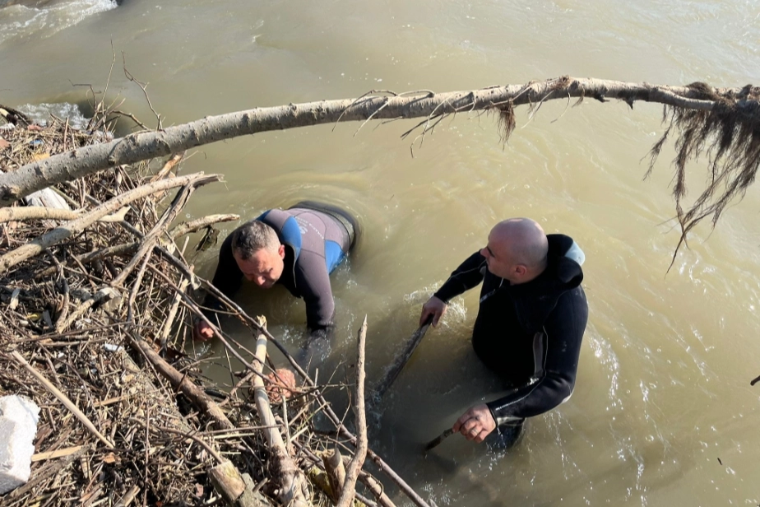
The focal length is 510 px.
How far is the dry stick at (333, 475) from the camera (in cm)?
225.2
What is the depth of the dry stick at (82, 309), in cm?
307.2
